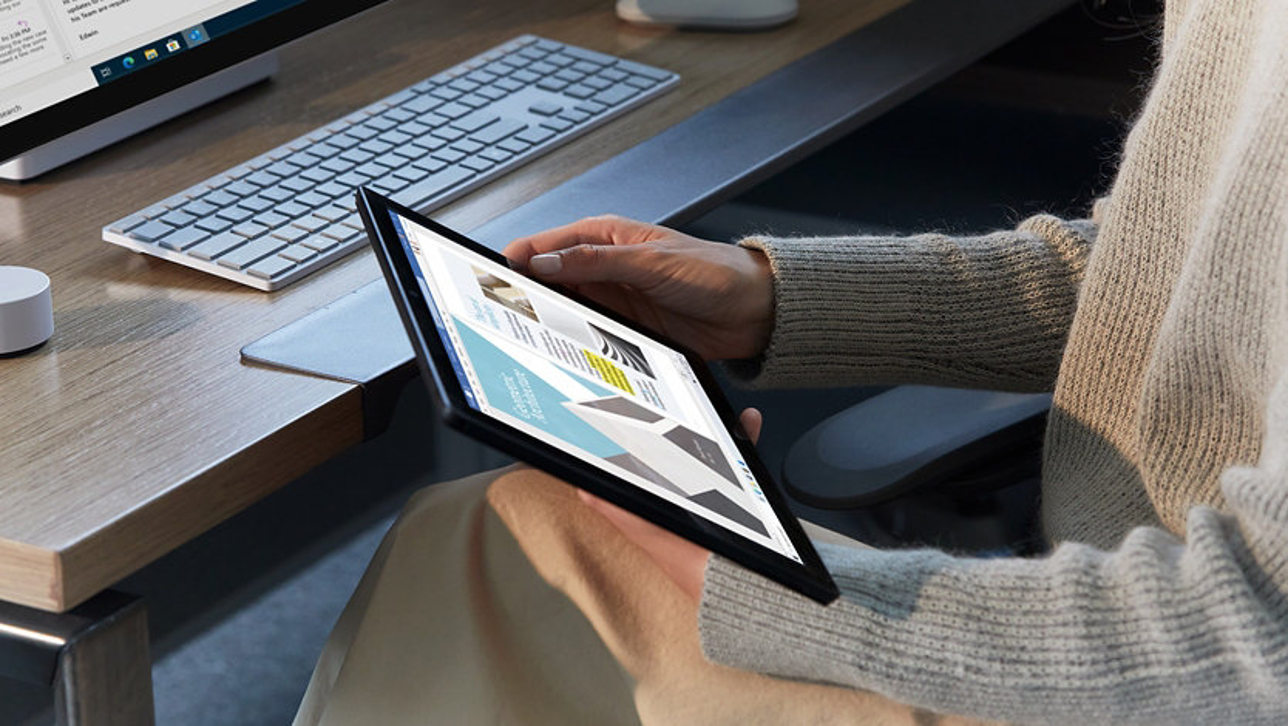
Prompt: For this image, is the camera closer to the tablet bezel or not, when compared with the sweater sleeve at (924, 308)?
Response: yes

Prompt: What is the distance between the camera and the spot at pixel (22, 357)?
Response: 128cm

Prompt: Estimate the camera's range to the white keyboard.
Response: 149cm

Prompt: The spot at pixel (627, 44) nearer to the lens than the spot at pixel (1118, 394)?
Response: no

